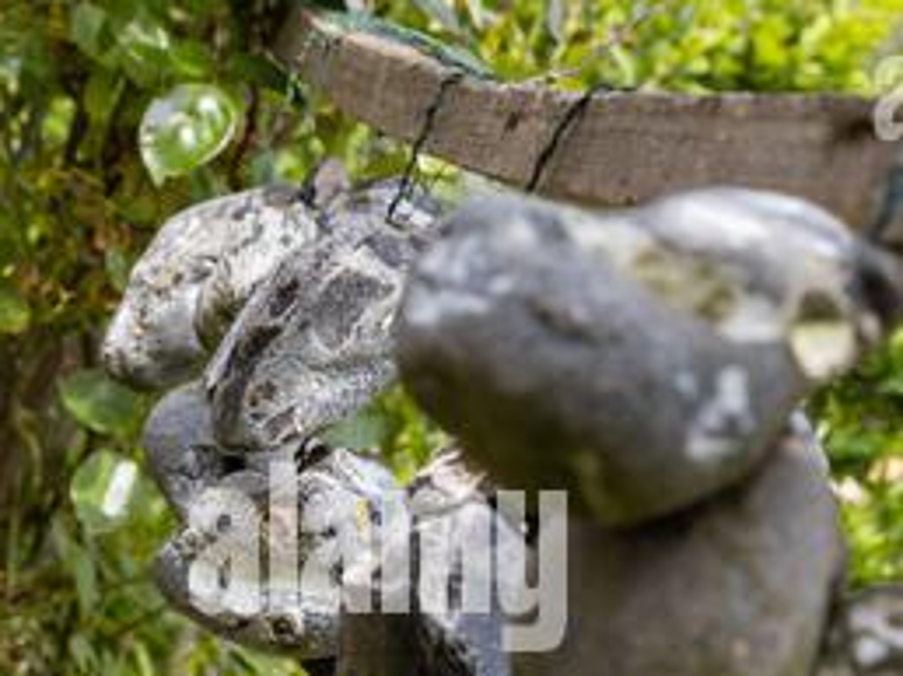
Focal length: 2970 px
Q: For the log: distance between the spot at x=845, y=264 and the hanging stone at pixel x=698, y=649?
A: Around 3.5in.
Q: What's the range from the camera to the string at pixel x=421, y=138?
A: Around 33.4in.
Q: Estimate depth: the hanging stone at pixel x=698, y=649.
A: Around 25.2in.
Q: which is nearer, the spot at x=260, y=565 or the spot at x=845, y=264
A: The spot at x=845, y=264.
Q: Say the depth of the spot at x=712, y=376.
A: Around 24.8in.
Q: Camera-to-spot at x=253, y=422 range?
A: Around 34.8in.
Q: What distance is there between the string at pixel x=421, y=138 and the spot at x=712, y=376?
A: Around 9.5in.
